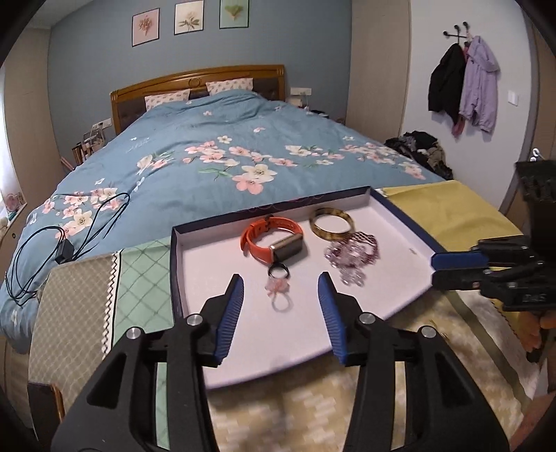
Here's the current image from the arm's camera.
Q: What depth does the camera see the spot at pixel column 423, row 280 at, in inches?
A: 8.4
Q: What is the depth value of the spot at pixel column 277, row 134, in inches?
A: 39.3
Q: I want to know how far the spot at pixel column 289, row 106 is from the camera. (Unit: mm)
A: 1650
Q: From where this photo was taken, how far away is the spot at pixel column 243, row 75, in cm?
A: 172.9
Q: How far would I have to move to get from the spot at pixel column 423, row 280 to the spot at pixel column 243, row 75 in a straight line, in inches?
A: 87.8
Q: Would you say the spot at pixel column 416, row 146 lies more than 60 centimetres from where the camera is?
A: yes
